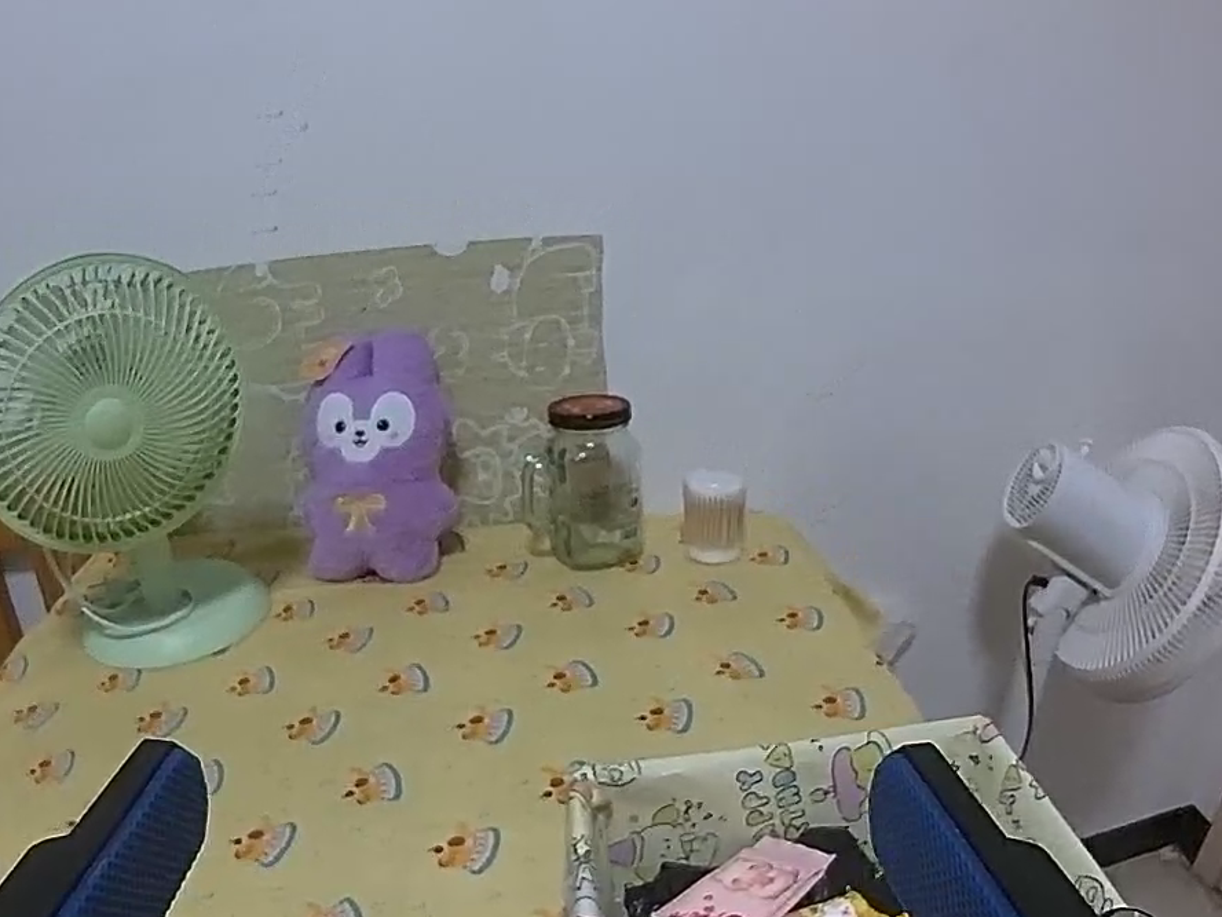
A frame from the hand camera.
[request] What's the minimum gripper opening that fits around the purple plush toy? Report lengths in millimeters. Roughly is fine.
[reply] approximately 121 mm
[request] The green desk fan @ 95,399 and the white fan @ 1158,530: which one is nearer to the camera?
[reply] the green desk fan
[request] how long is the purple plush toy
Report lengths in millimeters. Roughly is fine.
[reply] approximately 220 mm
